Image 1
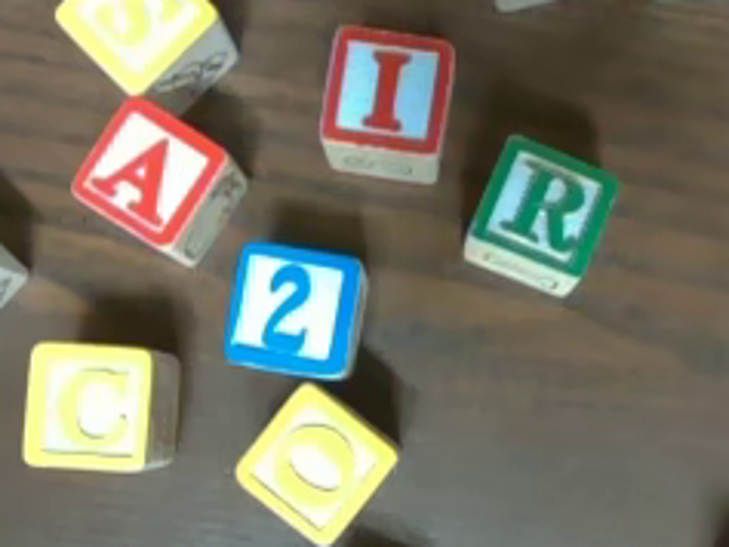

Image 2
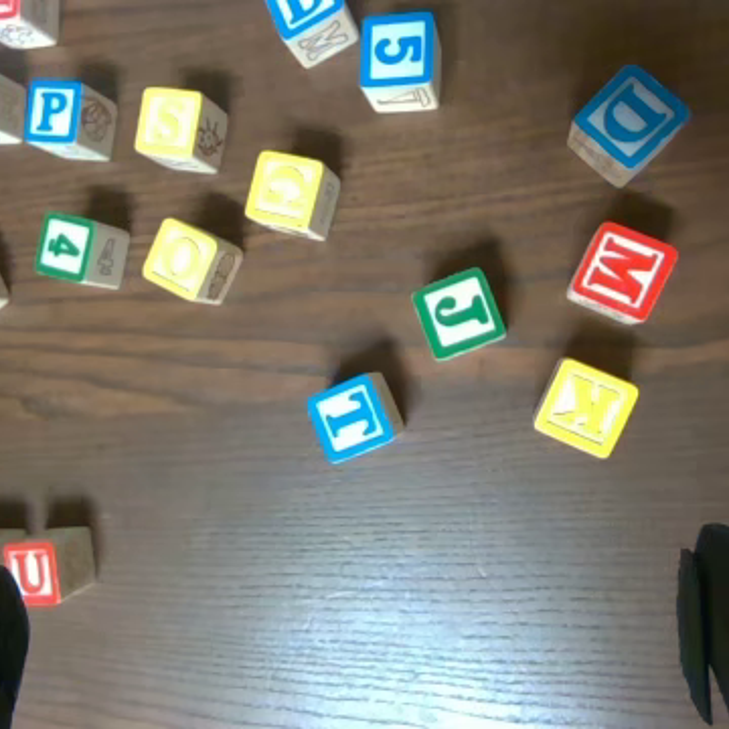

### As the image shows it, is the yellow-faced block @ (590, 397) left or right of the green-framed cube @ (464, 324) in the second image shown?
Right

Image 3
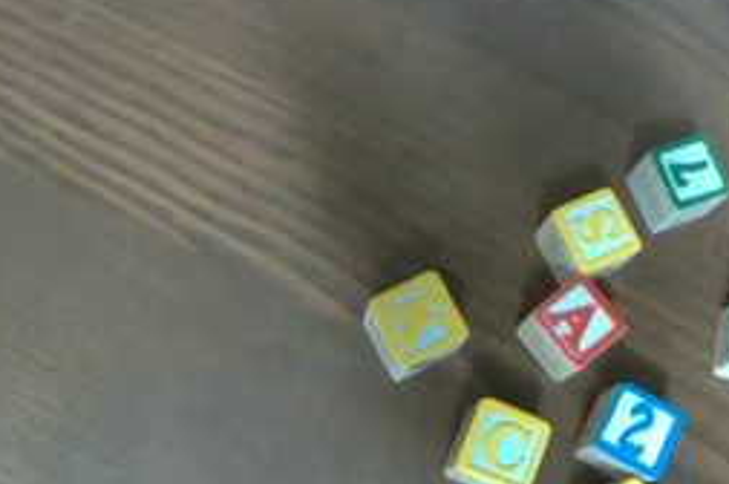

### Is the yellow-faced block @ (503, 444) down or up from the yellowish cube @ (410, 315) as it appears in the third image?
Down

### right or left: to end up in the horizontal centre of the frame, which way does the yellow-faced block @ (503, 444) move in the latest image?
Left

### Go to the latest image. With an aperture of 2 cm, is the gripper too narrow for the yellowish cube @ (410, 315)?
Yes

